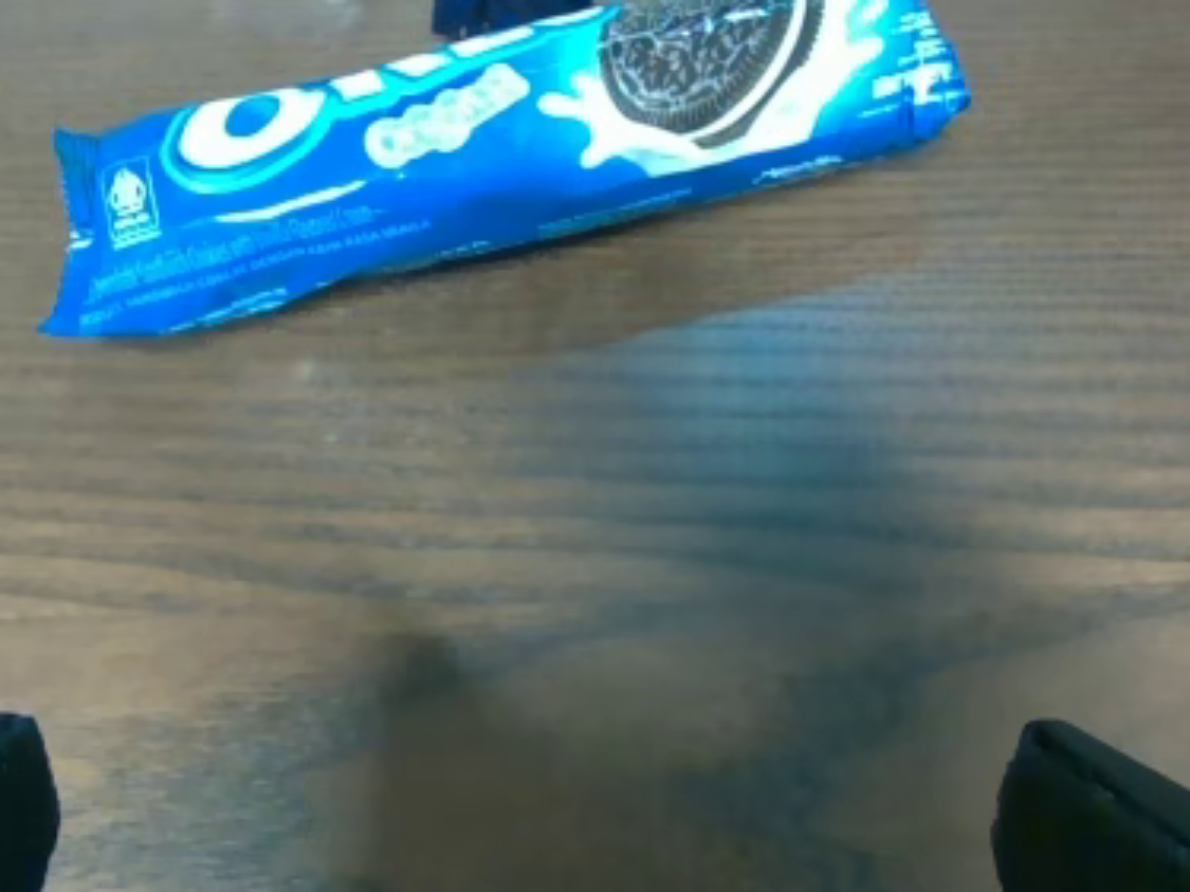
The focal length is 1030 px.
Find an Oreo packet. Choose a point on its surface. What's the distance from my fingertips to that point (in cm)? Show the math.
Where the fingertips would meet: at (503, 772), depth ~ 9.5 cm
Oreo packet: at (588, 119), depth ~ 19.3 cm
Ahead = object depth - fingertip depth = 19.3 - 9.5 = 9.8 cm
Right of the fingertips ~ 1.5 cm
Down from the fingertips ~ -8.8 cm
Straight-line distance = sqrt(ahead**2 + right**2 + down**2) = sqrt(9.8**2 + 1.5**2 + (-8.8)**2) = 13.3 cm
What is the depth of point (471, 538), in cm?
19.5
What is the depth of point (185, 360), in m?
0.218
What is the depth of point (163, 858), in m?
0.172
